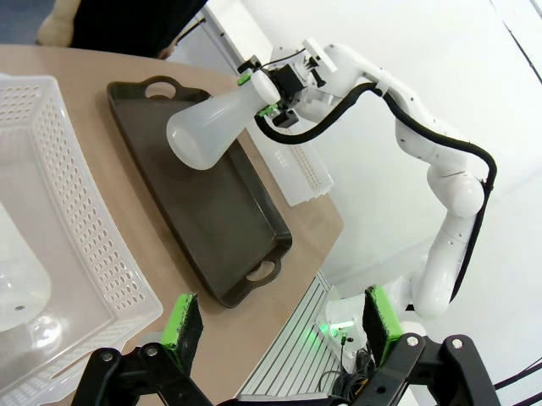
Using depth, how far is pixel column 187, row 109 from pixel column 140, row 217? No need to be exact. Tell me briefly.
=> Around 17 cm, point to point.
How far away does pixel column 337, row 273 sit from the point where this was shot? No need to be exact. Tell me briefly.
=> About 189 cm from the camera.
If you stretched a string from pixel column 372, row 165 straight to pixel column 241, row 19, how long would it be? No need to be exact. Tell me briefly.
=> About 101 cm, straight-line.
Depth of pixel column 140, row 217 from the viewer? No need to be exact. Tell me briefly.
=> Estimated at 39 cm.
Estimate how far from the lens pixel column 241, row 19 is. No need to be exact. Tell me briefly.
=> Maybe 126 cm.
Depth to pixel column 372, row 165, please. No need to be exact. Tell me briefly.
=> 160 cm.
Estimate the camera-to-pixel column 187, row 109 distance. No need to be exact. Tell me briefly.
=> Depth: 42 cm.
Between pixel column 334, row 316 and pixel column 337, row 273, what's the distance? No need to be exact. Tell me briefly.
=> Roughly 98 cm in a straight line.
